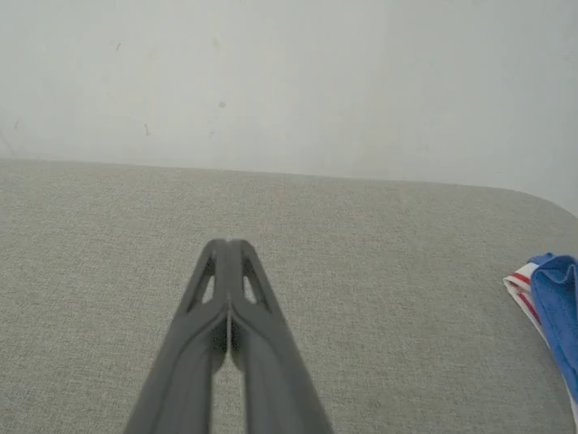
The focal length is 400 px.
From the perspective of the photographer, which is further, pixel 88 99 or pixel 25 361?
pixel 88 99

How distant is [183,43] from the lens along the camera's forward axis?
573 millimetres

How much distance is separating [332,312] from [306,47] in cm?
41.6

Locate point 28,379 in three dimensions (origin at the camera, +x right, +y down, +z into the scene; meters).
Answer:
(-0.155, 0.098, 0.218)

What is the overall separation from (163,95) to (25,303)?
43.0 cm

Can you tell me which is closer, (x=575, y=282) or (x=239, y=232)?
(x=575, y=282)

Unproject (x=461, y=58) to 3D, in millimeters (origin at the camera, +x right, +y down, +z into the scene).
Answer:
(230, -215, 583)

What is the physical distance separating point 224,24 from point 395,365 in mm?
495

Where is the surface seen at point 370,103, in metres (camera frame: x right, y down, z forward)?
(0.117, -0.167, 0.615)

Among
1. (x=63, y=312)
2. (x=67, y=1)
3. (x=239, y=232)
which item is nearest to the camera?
(x=63, y=312)

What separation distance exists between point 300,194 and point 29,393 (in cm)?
31.7

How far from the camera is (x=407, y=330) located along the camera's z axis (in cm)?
28.5

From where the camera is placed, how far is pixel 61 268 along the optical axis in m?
0.298

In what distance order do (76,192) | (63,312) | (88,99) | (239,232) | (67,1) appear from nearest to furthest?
1. (63,312)
2. (239,232)
3. (76,192)
4. (67,1)
5. (88,99)

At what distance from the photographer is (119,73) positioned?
59.4cm

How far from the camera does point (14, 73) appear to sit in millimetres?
595

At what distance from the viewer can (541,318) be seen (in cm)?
29.6

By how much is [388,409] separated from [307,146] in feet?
1.556

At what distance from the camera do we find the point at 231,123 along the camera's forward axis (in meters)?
0.633

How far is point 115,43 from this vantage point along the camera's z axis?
0.571 meters

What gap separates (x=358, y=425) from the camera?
0.224 m

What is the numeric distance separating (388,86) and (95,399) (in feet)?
1.791

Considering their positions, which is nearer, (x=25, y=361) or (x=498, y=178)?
(x=25, y=361)
